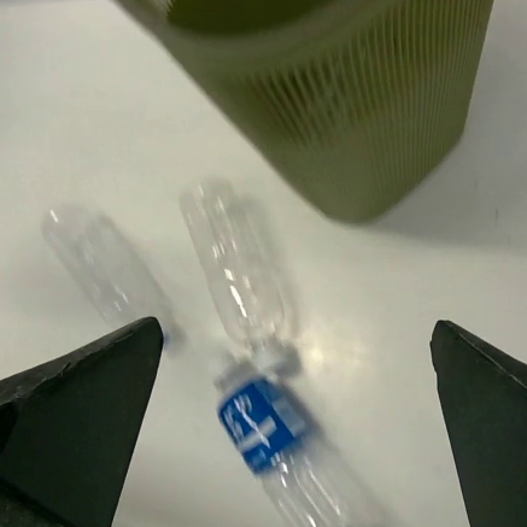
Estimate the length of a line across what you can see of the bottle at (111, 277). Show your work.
Physical span ≈ 8.0 cm
Edges: (86, 296), (139, 257)
Apparent span = √((139 − 86)² + (296 − 257)²) = 66 px
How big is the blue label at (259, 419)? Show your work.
Physical span ≈ 6.8 cm
Edges: (237, 391), (283, 451)
Apparent span = √((283 − 237)² + (451 − 391)²) = 76 px
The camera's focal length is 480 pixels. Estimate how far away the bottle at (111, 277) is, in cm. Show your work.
Depth = focal length × physical span ÷ apparent span = 480 × 8.0 ÷ 66 = 58.2 cm
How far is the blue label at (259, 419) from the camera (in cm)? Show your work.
Depth = focal length × physical span ÷ apparent span = 480 × 6.8 ÷ 76 = 42.9 cm
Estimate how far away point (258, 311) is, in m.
0.50
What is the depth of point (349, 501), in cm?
43.8
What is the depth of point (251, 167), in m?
0.55
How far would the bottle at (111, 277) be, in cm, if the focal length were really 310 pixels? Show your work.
Depth = focal length × physical span ÷ apparent span = 310 × 8.0 ÷ 66 = 37.6 cm
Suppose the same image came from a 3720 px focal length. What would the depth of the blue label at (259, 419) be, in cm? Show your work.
Depth = focal length × physical span ÷ apparent span = 3720 × 6.8 ÷ 76 = 332.8 cm
